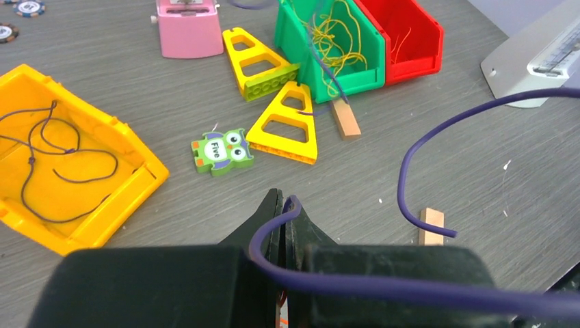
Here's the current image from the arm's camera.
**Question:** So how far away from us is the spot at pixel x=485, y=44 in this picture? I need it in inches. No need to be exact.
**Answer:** 24

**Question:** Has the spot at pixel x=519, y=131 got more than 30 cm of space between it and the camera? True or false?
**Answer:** True.

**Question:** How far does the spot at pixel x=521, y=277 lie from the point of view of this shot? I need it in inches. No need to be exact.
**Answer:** 14

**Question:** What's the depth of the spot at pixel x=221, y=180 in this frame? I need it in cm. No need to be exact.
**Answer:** 36

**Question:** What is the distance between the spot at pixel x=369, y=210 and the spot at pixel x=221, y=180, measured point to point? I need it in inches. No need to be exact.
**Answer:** 8

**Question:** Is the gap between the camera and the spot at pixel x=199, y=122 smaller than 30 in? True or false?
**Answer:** True.

